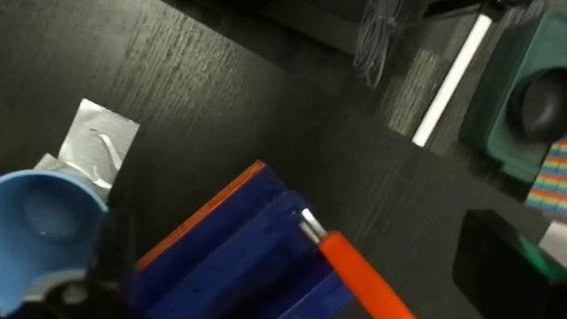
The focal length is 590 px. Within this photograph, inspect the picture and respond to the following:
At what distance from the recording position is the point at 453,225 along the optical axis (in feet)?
2.162

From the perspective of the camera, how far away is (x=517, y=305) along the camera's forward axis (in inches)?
5.47

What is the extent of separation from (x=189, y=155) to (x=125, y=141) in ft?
0.213

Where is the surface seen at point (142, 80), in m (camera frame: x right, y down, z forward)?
(-0.140, -0.079, 0.577)

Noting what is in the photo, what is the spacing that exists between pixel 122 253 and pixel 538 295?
0.091 meters

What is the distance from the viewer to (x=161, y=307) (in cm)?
47.0

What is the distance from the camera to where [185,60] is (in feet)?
1.924

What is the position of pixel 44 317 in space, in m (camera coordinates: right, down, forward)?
(-0.045, 0.030, 0.105)

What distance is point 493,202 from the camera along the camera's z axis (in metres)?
0.670

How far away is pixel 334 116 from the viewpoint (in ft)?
2.049

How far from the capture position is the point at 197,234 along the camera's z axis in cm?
51.4

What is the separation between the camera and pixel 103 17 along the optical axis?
22.32 inches

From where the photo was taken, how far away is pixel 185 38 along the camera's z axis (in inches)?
23.05

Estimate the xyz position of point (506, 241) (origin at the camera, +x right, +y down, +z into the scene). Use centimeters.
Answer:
(5.2, 2.0, 14.6)
